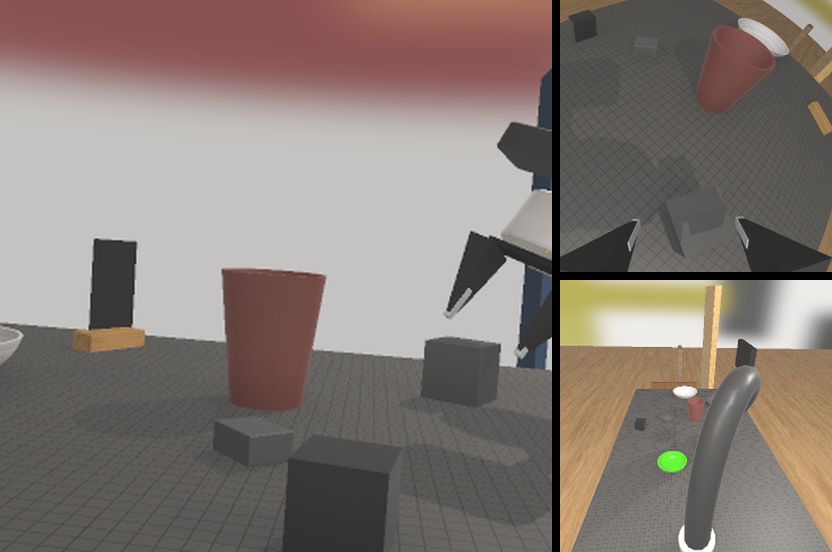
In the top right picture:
If the end effector wanted to touch the block seen at (583, 25), how should it shift along each of its own axes?
0.166 m left; 0.238 m up; 0.127 m forward
relative position of the cup seen at (729, 70) wrt fingertips in gripper coords
0.042 m right; 0.125 m up; 0.061 m forward
